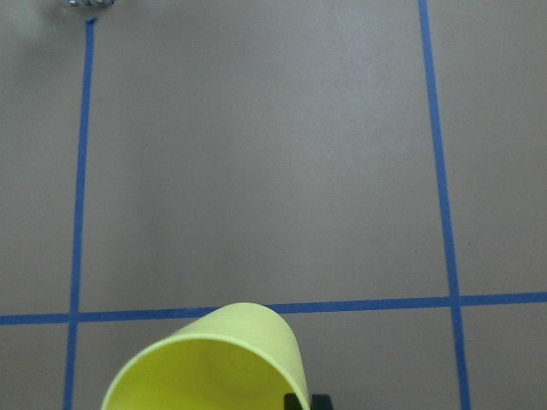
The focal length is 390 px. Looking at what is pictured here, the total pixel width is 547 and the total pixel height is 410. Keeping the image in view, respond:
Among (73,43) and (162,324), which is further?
(73,43)

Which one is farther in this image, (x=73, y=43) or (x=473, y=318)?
(x=73, y=43)

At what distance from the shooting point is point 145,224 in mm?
431

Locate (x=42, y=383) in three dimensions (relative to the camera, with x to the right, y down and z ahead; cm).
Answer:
(-23.7, 18.5, 40.3)

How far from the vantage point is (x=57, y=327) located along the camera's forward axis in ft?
1.356

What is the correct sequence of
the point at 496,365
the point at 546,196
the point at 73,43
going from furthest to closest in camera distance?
1. the point at 73,43
2. the point at 546,196
3. the point at 496,365

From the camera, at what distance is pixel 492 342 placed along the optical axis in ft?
1.280

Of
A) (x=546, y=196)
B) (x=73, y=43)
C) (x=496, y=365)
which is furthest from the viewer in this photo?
(x=73, y=43)

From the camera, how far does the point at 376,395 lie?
386mm

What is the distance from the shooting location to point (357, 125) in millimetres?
441

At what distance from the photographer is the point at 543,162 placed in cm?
42.3

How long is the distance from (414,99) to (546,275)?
0.230 m

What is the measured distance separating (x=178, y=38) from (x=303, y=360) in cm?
39.1

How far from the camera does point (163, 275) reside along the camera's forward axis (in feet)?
1.375

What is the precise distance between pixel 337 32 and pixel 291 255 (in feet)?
0.881

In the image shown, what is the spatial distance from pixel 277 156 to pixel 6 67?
1.149 ft

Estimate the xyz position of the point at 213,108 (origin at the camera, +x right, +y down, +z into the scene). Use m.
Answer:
(-0.069, -0.110, 0.454)

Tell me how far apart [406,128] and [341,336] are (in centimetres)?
23.5

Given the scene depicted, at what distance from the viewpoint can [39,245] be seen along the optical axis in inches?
16.98

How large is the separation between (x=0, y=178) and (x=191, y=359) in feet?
1.264

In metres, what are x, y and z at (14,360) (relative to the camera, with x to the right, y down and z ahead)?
(-0.269, 0.164, 0.409)

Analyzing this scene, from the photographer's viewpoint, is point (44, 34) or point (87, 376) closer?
point (87, 376)

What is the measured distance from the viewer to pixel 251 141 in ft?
1.456
